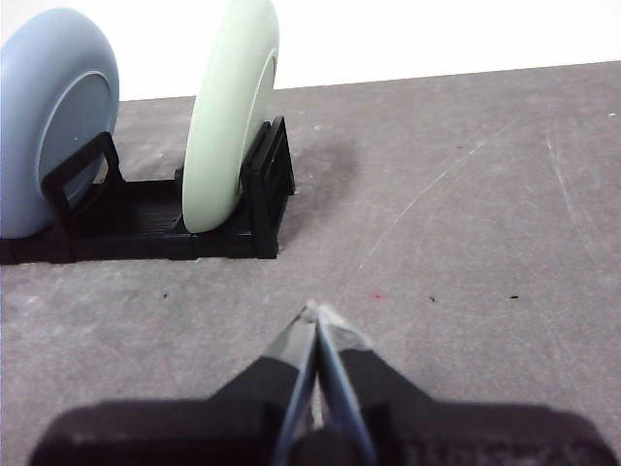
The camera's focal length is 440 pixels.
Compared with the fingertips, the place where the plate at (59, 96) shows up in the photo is higher.
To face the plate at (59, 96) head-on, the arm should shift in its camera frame up.
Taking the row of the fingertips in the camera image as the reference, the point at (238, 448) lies below it.
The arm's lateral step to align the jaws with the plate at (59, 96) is 7.4 inches left.
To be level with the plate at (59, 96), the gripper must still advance 8.7 inches.
